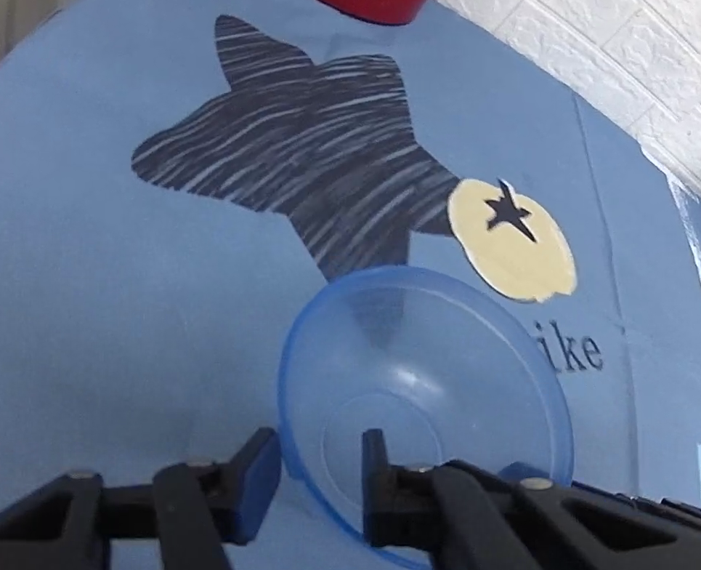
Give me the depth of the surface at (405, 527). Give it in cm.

9.5

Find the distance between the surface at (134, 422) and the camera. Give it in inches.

7.1

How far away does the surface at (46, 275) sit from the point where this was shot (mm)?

190

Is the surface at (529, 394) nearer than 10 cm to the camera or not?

no

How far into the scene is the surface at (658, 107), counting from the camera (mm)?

522

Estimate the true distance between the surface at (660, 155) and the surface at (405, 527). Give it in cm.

63.3

